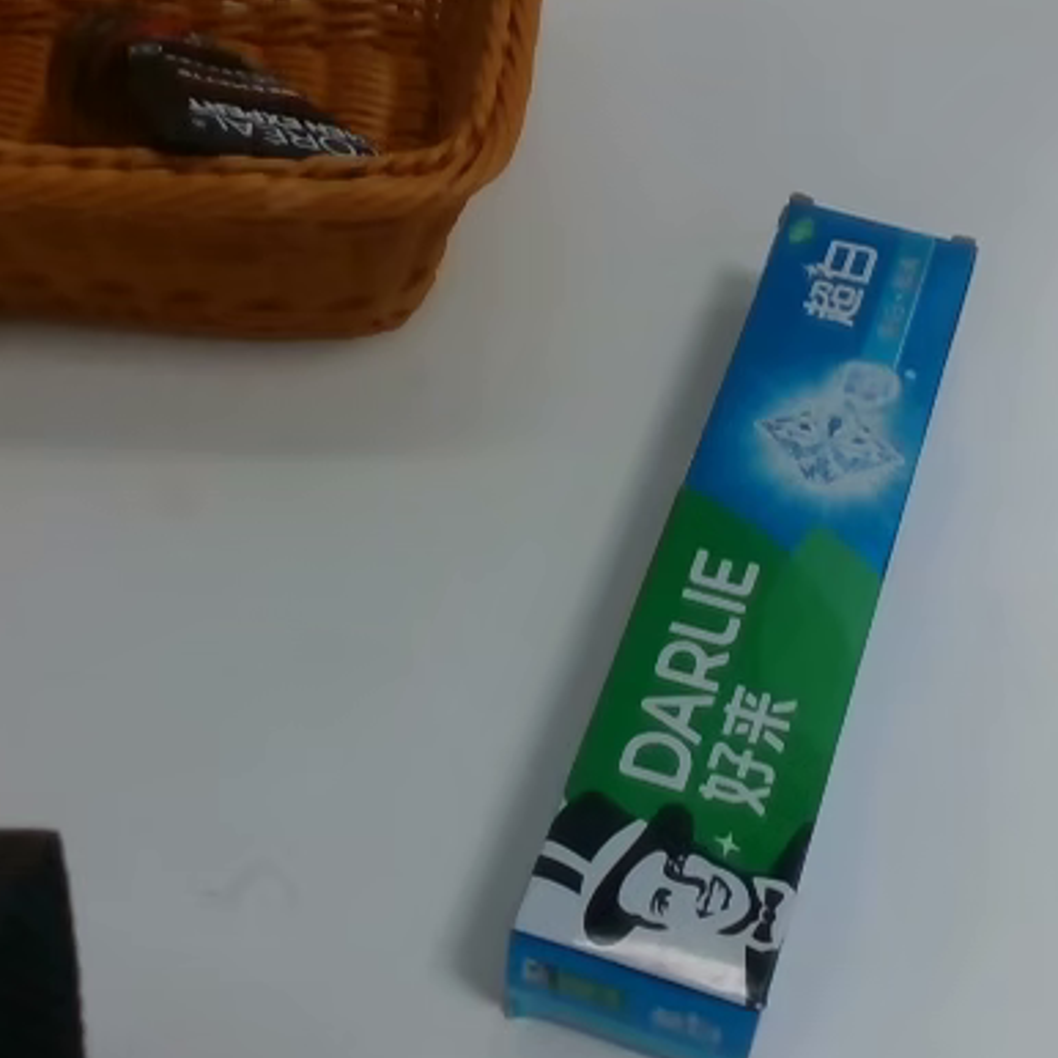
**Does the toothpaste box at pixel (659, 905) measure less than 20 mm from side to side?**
No.

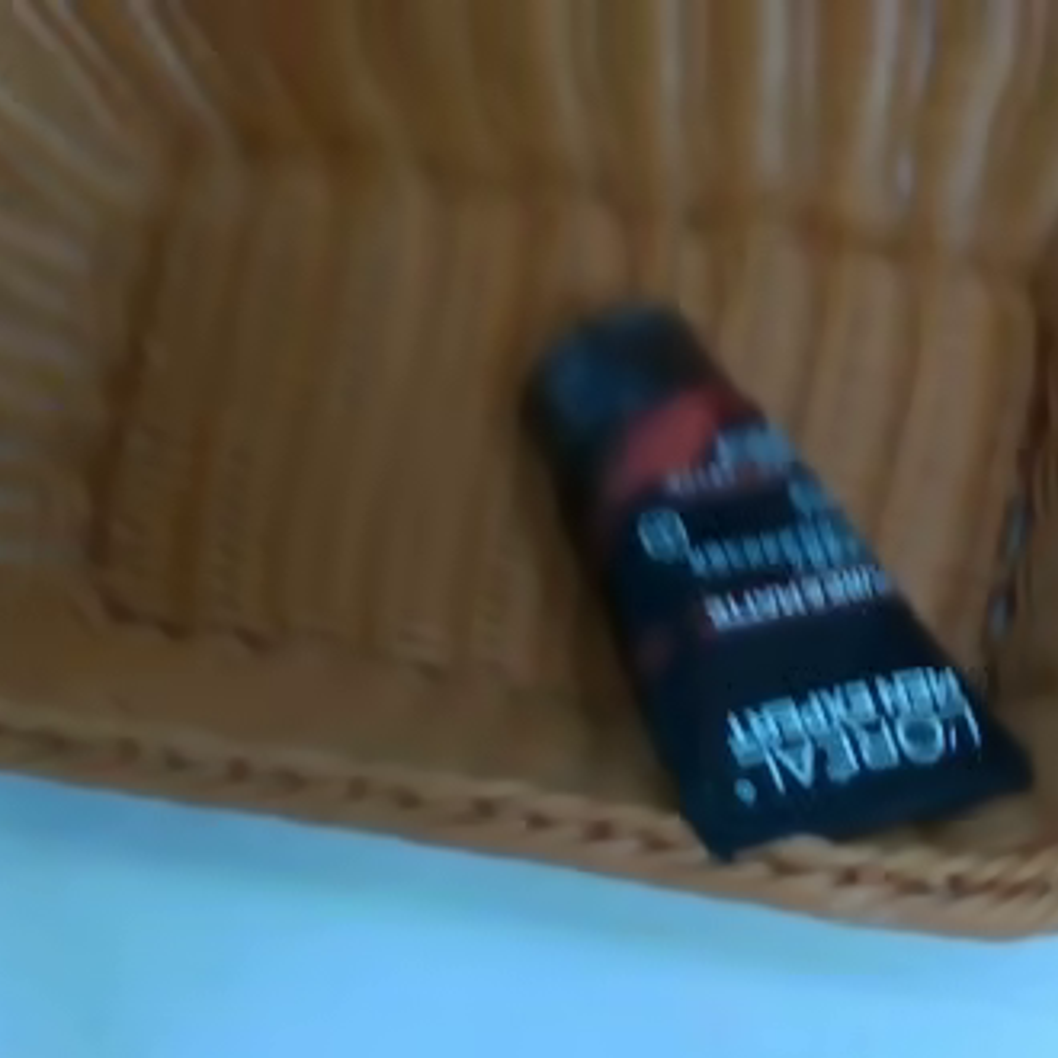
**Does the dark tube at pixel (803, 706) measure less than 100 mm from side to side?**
Yes.

